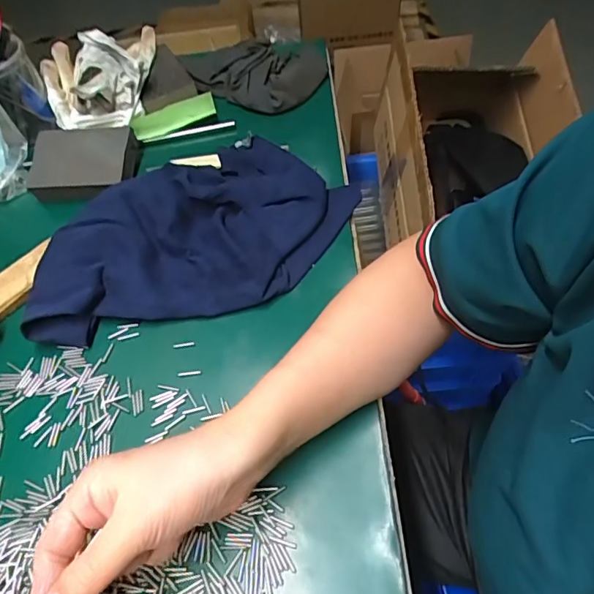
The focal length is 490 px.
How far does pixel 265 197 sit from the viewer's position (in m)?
0.44

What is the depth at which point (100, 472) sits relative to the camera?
0.26 metres

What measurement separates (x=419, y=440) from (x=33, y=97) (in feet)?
1.84

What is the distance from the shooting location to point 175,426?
360 millimetres

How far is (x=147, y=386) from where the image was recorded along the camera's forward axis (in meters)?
0.38

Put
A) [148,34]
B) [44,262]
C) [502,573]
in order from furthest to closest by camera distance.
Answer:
[148,34] > [44,262] > [502,573]

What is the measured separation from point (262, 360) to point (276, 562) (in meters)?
0.14

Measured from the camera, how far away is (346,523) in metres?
0.32

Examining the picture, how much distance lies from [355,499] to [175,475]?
128mm

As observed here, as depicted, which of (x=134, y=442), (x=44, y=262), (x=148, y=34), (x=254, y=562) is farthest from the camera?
(x=148, y=34)

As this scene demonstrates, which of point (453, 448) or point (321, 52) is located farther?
point (321, 52)

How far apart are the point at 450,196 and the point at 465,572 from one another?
0.52 metres

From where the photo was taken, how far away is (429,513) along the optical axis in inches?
18.69

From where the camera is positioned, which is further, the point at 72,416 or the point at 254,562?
the point at 72,416

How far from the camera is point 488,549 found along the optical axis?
273 millimetres

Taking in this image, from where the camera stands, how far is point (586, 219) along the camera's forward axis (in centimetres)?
22.0

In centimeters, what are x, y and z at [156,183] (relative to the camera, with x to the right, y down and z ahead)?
(-13.1, -10.7, 46.0)

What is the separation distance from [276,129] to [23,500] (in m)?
0.42

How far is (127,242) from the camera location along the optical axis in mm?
428

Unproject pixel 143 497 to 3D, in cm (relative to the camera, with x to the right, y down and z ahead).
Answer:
(-7.9, 10.2, 25.1)

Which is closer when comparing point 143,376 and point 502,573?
point 502,573

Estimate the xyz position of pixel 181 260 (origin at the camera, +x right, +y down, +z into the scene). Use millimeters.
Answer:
(-103, -33, 435)

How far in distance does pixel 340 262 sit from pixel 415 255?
0.09 metres
